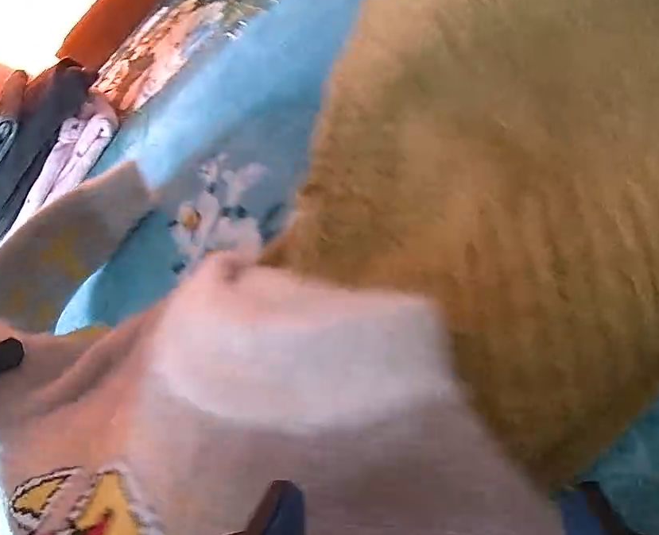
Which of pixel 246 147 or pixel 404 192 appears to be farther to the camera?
pixel 246 147

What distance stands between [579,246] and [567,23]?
0.089 m

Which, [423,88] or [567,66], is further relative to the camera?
[423,88]

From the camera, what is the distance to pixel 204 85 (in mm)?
476

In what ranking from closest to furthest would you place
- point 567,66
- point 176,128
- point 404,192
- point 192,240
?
point 567,66 → point 404,192 → point 192,240 → point 176,128

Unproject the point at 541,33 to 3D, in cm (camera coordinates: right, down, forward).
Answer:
(7.2, -9.1, 15.5)

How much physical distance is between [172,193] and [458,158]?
29.9 cm

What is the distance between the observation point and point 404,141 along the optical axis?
18.9 centimetres

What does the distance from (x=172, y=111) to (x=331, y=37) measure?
0.206 m

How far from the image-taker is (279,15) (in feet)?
1.506

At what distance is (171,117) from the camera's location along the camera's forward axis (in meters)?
0.490

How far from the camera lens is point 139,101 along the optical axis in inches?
23.24

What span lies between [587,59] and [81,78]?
57.4 cm

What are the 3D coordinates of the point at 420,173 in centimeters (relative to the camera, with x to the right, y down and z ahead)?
(3.2, -3.6, 17.9)

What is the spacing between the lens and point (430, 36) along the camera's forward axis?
7.53 inches

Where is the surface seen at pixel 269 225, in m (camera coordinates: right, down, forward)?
(-0.037, -0.026, 0.303)

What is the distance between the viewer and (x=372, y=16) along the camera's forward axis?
0.235m

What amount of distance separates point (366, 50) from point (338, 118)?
40 millimetres

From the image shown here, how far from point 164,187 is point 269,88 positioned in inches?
4.87

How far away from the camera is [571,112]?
14.6cm

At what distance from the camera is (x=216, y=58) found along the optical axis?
19.52 inches

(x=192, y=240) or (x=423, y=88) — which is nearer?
(x=423, y=88)

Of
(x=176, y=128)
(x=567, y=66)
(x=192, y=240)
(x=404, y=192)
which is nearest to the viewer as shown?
(x=567, y=66)
